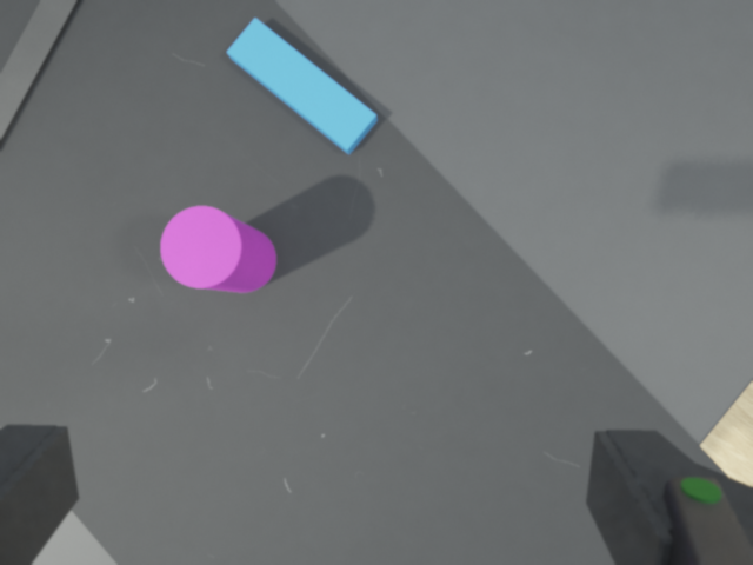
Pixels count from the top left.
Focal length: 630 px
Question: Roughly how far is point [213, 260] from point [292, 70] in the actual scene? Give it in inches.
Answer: 4.4

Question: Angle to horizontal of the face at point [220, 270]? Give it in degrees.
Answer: 0

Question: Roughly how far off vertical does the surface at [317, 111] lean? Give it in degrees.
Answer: 90

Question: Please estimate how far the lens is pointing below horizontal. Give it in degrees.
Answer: 86

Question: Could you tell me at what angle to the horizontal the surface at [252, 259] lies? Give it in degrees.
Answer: 90

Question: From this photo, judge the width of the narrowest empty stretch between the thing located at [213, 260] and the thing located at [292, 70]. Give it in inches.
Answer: 2.2

